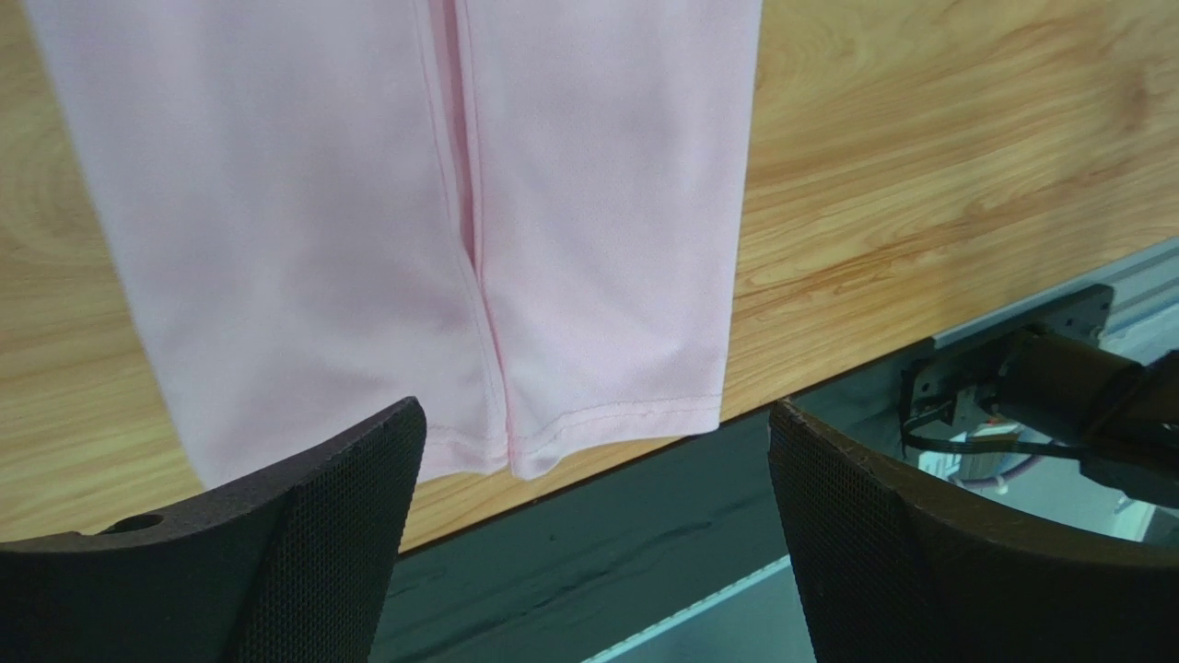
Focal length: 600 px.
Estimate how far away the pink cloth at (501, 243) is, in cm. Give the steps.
Physical size: about 23.0 cm
Edge pixels: (109, 243), (736, 243)
Size in pixels = 736 - 109 = 627 px
Depth = focal length * physical size / size in pixels = 600 * 23.0 / 627 = 22.0 cm
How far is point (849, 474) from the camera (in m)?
0.100
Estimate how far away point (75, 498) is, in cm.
19.6
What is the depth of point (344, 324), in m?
0.213
